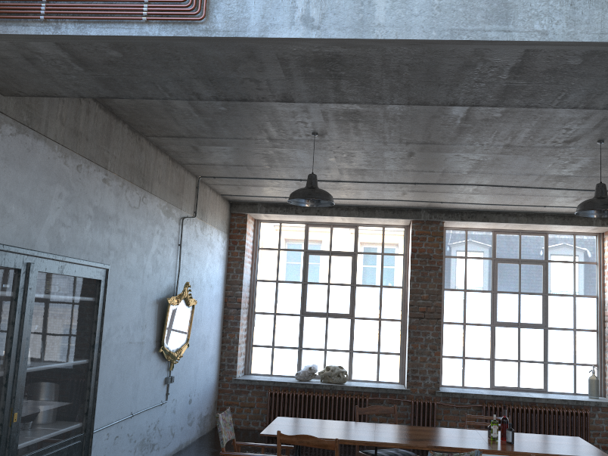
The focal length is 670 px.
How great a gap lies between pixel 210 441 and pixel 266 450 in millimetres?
999

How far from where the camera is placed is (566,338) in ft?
38.9

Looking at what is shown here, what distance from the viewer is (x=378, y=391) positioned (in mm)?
11253

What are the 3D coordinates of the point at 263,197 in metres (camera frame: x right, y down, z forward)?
(-0.68, -0.51, 11.37)

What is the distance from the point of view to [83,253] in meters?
6.26

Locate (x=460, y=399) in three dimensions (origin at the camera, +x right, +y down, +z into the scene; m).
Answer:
(2.62, 2.86, 11.17)

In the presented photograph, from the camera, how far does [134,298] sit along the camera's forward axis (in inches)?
298

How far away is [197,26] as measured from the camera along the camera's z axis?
3.58 m

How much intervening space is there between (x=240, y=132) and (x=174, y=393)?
3.94 metres

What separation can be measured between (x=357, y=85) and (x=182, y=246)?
558cm

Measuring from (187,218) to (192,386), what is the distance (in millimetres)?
2597

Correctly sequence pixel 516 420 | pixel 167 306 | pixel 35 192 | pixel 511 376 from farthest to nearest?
pixel 511 376, pixel 516 420, pixel 167 306, pixel 35 192

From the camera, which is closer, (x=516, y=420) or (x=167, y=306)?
(x=167, y=306)

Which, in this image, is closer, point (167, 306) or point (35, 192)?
point (35, 192)

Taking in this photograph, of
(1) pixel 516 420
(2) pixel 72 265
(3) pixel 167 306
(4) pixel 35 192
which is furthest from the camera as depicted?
(1) pixel 516 420

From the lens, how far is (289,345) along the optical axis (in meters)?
12.4

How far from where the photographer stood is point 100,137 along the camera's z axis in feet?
21.3

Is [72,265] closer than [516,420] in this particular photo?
Yes

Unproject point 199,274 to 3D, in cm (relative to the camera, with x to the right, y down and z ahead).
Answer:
(-158, 70, 1016)

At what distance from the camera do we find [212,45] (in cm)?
369

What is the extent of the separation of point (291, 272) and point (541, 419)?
4.98 meters

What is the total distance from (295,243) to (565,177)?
5.49 m

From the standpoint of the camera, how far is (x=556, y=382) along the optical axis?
11.8m
